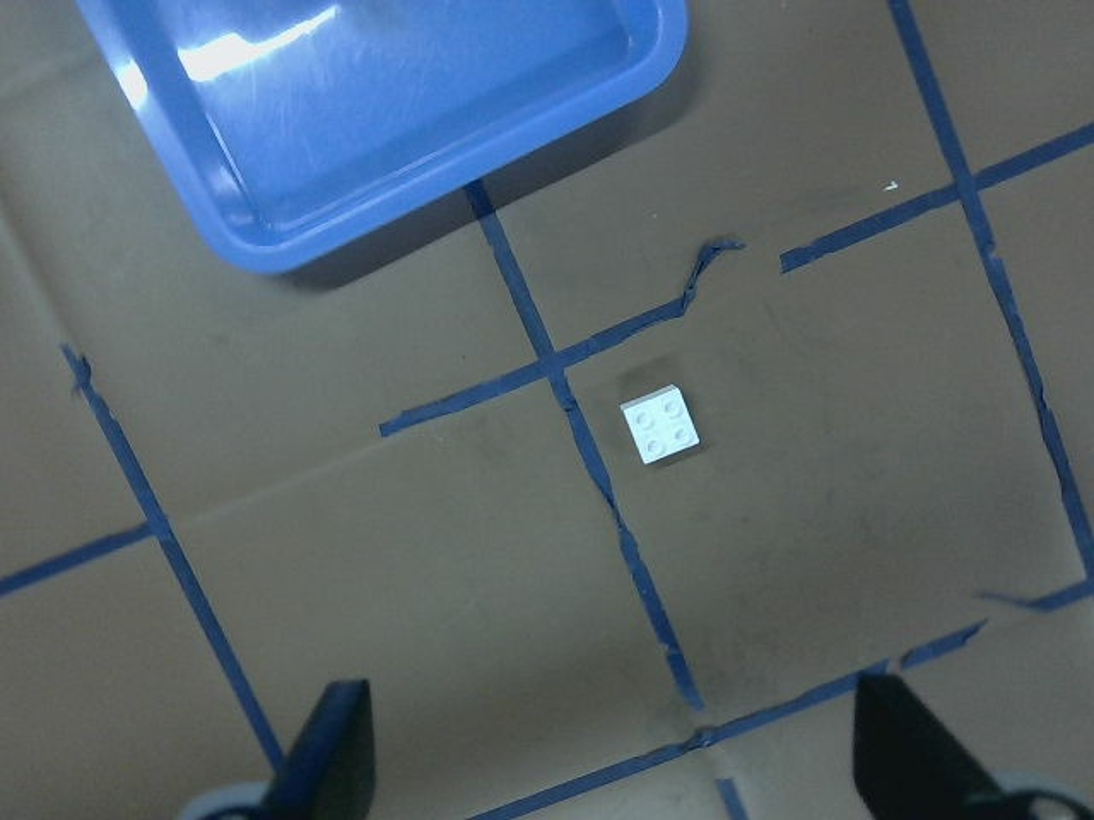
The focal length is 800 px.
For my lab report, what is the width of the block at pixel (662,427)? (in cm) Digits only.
3.4
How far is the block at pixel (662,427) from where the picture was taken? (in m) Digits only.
0.424
